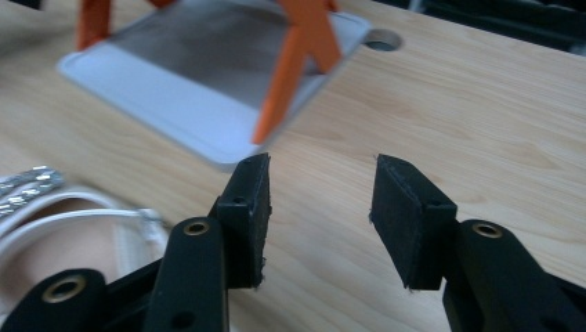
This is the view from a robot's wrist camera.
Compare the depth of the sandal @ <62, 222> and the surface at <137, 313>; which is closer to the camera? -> the surface at <137, 313>
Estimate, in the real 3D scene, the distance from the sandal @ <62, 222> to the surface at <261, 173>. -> around 179 mm
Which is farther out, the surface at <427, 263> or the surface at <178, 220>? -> the surface at <178, 220>
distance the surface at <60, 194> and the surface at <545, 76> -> around 437 mm
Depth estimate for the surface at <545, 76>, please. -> around 310 mm
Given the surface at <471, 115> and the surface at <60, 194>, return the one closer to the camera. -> the surface at <60, 194>
